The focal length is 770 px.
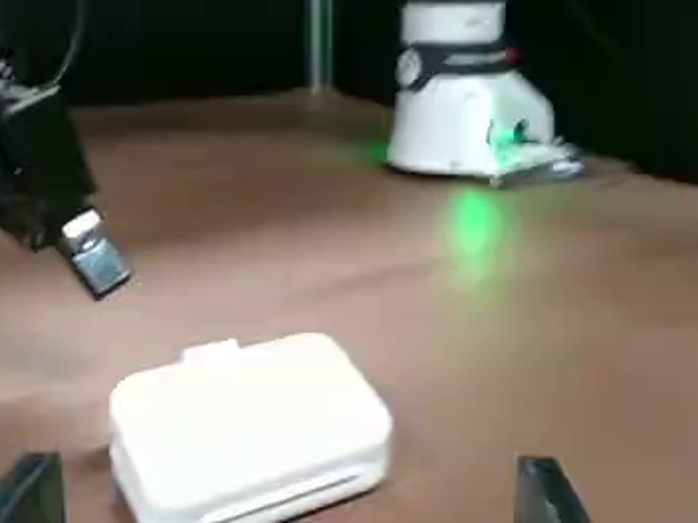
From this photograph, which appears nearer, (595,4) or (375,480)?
(375,480)

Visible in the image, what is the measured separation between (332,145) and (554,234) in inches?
16.56

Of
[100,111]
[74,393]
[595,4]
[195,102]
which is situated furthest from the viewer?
[195,102]

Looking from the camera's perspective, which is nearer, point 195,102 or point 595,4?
point 595,4

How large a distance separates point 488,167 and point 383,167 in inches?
5.37

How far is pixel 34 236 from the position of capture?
0.352 m

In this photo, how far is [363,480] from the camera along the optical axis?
330mm

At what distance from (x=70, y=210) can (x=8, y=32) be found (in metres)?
0.085

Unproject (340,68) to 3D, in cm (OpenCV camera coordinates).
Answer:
(-1.7, -36.7, 144.1)

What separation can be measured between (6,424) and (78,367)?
0.208ft

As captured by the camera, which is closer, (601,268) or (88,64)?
(601,268)

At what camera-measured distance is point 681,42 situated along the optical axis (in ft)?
2.604

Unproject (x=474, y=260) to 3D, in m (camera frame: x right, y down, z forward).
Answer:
(0.099, -0.001, 0.614)

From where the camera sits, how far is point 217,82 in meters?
1.380

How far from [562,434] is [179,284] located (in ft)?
0.974

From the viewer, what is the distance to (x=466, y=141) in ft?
2.670

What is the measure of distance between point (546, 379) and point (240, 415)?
19.4cm

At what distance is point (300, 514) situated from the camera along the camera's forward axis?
1.071 ft

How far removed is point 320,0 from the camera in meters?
1.401

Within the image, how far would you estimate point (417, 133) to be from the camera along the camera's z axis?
833mm

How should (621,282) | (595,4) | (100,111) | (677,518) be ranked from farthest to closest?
(100,111), (595,4), (621,282), (677,518)

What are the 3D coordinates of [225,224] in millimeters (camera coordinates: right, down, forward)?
(-112, -34, 693)

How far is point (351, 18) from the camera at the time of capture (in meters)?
1.370
